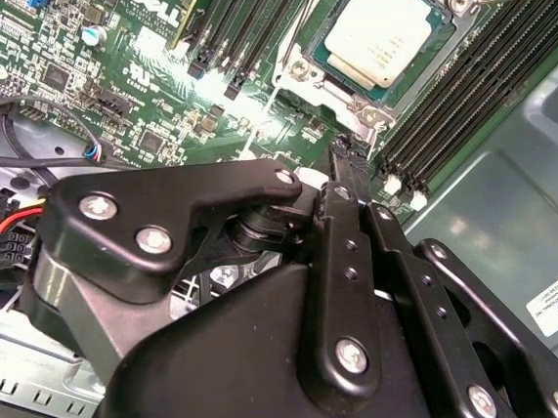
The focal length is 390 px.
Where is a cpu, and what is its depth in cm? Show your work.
Pixel: (383, 34)
Edge pixels: (344, 8), (414, 55)
Apparent span = sqrt((414 - 344)^2 + (55 - 8)^2) = 84 px
True span: about 4.3 cm
Depth = focal length * true span / apparent span = 390 * 4.3 / 84 = 20.0 cm
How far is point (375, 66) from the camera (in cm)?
19.9
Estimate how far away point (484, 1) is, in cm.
18.3
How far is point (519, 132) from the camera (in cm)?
21.0
